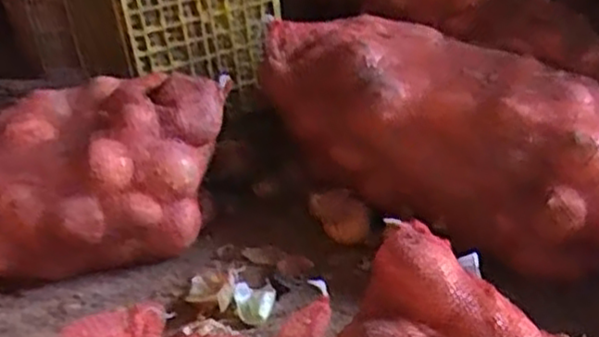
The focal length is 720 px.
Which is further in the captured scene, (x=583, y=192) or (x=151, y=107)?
(x=151, y=107)

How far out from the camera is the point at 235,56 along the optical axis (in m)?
1.451

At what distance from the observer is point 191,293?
1109 millimetres

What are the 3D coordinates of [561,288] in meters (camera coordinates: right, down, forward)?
(0.388, 0.176, 1.016)

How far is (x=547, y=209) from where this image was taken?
97.2 centimetres

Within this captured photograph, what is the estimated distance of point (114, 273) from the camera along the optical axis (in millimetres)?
1178

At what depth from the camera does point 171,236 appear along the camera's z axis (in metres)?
1.166

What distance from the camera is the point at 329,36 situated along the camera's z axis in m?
1.183

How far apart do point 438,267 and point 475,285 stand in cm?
4.7

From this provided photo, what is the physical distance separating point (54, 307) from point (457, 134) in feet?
2.203

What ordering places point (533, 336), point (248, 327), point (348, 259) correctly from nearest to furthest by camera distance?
point (533, 336), point (248, 327), point (348, 259)

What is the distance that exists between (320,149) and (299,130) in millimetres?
51

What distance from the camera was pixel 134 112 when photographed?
1.116 m

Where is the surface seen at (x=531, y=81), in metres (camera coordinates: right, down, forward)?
(0.379, -0.142, 1.153)

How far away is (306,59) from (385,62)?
4.93 inches

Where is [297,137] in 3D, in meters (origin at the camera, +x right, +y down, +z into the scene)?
(0.000, -0.054, 1.322)

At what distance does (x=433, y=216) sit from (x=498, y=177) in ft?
0.393

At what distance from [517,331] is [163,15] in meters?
0.871

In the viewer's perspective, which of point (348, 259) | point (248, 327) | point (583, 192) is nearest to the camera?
point (583, 192)

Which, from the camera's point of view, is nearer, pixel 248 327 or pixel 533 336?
pixel 533 336

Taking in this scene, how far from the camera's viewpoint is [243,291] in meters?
1.091

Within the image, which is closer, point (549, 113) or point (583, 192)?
point (583, 192)

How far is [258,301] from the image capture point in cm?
108.3
